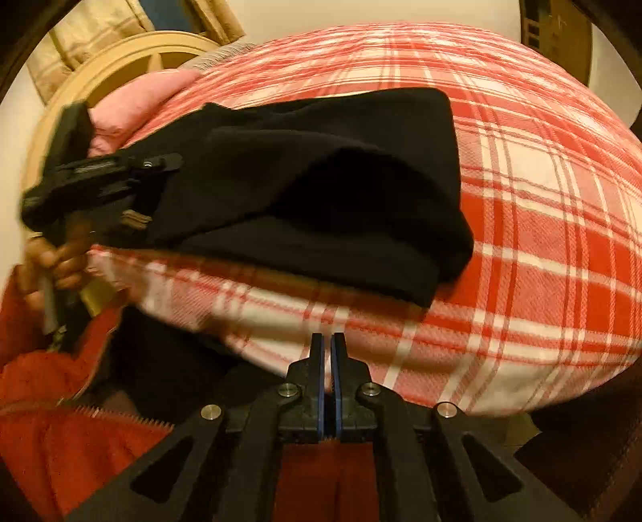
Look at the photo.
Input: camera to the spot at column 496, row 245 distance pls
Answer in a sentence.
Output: The distance between the lens and the spot at column 496, row 245 is 0.130 m.
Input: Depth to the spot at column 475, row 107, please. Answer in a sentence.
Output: The camera depth at the spot at column 475, row 107 is 0.172 m.
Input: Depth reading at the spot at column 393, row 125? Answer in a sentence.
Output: From the viewpoint of this photo, the spot at column 393, row 125 is 0.164 m away.
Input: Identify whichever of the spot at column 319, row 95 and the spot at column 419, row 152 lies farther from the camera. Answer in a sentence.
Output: For the spot at column 319, row 95 versus the spot at column 419, row 152, the deeper object is the spot at column 319, row 95.
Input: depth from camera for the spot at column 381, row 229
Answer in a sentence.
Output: The camera depth at the spot at column 381, row 229 is 0.154 m.
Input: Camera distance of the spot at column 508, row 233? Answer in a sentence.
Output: The spot at column 508, row 233 lies at roughly 0.127 m from the camera.
